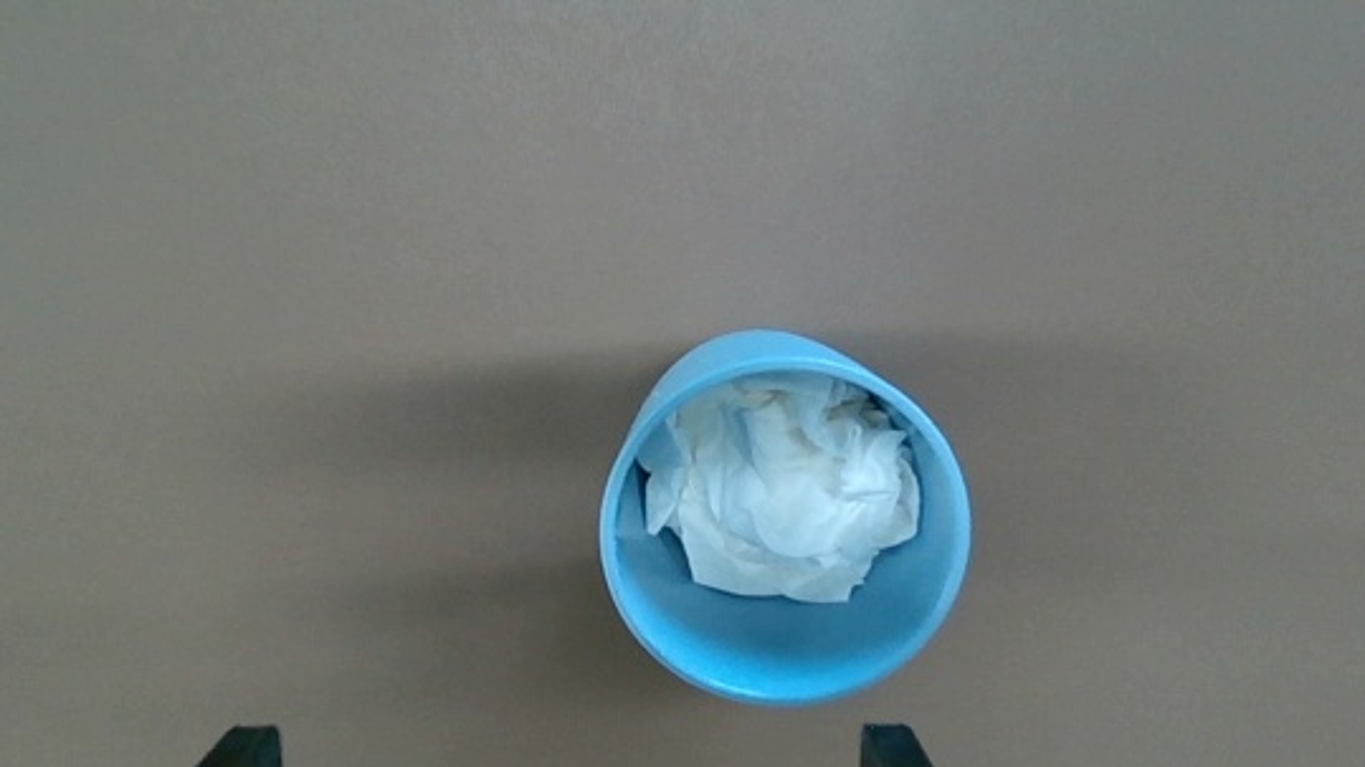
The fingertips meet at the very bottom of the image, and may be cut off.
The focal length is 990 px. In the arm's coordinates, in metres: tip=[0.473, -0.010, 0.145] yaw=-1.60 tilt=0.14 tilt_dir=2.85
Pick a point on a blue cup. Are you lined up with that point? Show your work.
Blue cup: at (755, 649)
Where the gripper would land: (620, 464)
Gap right in the image ~ 0.036 m
Gap up in the image ~ -0.019 m
Image right, in the arm's axes = (cos(yaw), sin(yaw)) = (cos(-1.60), sin(-1.60)) = (-0.029, -1.000)
Image up, in the arm's axes = (-sin(yaw), cos(yaw)) = (1.000, -0.029)
Move = gap right * image right + gap up * image up = 0.036 * (-0.029, -1.000) + (-0.019) * (1.000, -0.029) = (-0.020, -0.035) m
Target = tip + move = (0.473, -0.010) + (-0.020, -0.035) = (0.453, -0.045) m
Distance to move = sqrt((-0.020)**2 + (-0.035)**2) = 0.040 m
Lined up (within 0.02 m)? 0.040 >= 0.02, so no
